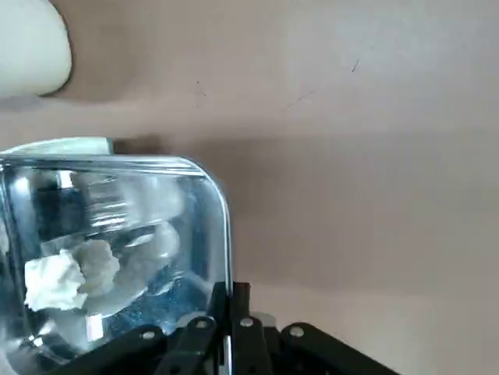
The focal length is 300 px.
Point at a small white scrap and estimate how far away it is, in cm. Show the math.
Pixel: (54, 279)
Edge pixels: (53, 255), (56, 308)
Apparent size = sqrt((56 - 53)^2 + (308 - 255)^2) = 53 px
Physical size ≈ 4.0 cm
Distance = focal length * physical size / apparent size = 300 * 4.0 / 53 = 22.6 cm
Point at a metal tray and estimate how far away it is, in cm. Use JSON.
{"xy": [61, 202], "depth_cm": 22.8}
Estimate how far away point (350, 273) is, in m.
0.434
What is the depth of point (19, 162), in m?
0.216
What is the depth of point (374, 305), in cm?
44.7
